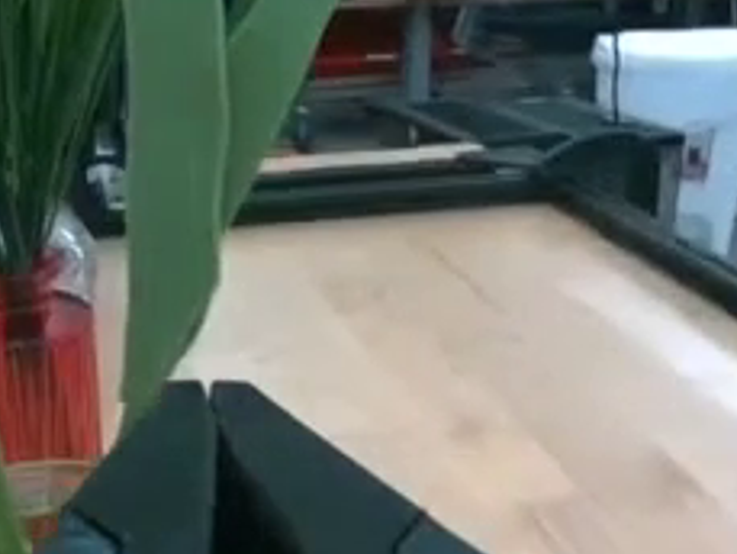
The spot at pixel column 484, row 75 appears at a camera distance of 3.733 m.
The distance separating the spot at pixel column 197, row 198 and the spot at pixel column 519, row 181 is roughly 0.679 m.
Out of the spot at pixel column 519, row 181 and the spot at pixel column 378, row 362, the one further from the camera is the spot at pixel column 519, row 181.
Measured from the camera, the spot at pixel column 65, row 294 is 0.323 m away.
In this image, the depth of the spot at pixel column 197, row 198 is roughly 0.150 m.
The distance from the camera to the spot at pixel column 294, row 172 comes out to 0.830 m.
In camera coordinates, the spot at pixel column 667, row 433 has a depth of 0.505 m.
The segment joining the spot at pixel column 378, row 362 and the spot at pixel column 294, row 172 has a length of 0.304 m.
